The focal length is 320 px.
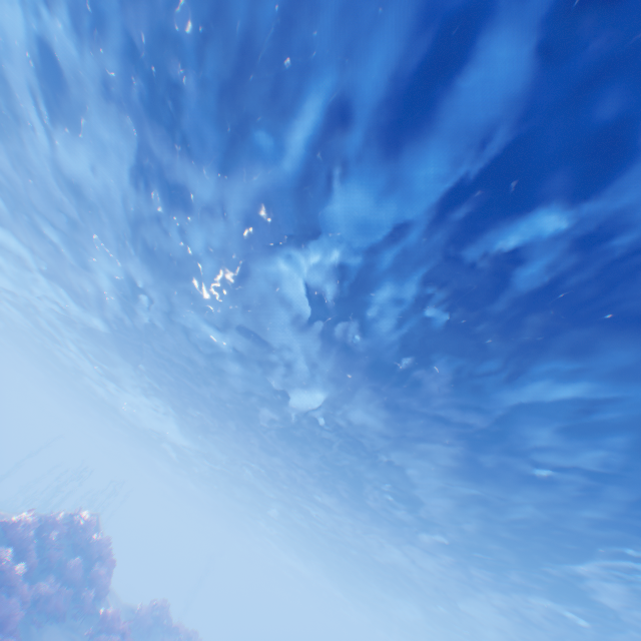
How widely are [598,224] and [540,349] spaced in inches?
136

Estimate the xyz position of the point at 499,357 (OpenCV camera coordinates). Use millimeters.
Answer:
(5147, 1052, 9227)

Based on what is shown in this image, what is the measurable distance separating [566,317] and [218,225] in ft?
34.4

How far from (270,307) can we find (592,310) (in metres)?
9.70

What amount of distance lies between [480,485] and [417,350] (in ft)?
25.4

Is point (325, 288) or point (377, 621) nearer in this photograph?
point (325, 288)

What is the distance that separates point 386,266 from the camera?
29.7 ft

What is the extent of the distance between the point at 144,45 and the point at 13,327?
40.0m

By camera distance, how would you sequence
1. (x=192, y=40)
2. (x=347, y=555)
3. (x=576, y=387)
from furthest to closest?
(x=347, y=555), (x=576, y=387), (x=192, y=40)

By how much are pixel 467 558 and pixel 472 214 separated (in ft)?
68.2

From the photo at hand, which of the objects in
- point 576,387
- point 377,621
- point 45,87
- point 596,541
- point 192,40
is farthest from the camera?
point 377,621

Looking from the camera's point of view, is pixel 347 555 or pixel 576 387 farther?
pixel 347 555

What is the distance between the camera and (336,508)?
2392cm

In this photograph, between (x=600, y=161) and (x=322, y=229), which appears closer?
(x=600, y=161)

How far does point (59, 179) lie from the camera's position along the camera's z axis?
1363 cm

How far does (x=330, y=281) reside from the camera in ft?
34.0

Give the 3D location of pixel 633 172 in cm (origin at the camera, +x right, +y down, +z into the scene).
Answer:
(549, -259, 562)

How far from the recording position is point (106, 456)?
73.8m

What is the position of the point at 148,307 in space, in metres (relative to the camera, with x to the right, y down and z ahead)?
(-9.29, -0.68, 17.33)

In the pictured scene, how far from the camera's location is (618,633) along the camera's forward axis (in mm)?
16250

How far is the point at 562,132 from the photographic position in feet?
18.7

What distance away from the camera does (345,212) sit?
8594 mm

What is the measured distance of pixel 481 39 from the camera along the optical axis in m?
5.45
